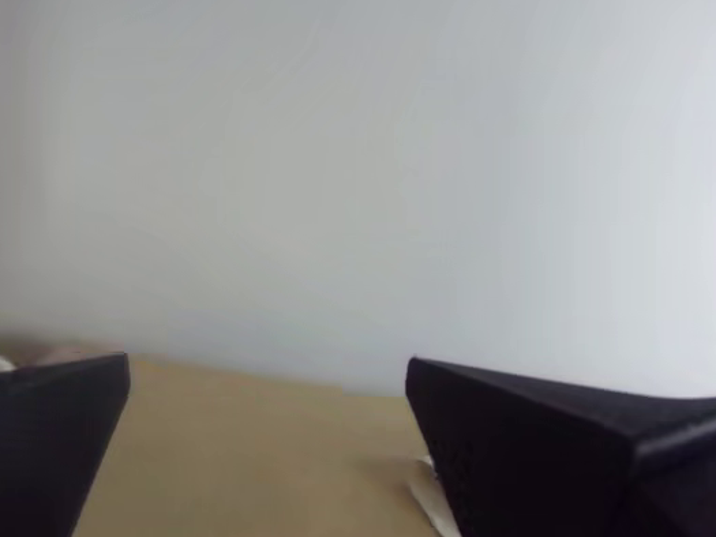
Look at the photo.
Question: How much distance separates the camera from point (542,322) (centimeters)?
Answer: I'd estimate 73.0 centimeters.

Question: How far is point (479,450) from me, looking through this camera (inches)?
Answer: 3.2 inches.

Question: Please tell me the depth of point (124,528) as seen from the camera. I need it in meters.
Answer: The depth is 0.252 meters.

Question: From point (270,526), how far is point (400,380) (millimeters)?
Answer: ~433 millimeters

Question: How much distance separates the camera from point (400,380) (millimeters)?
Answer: The depth is 714 millimeters.

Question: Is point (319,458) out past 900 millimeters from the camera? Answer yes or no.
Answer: No

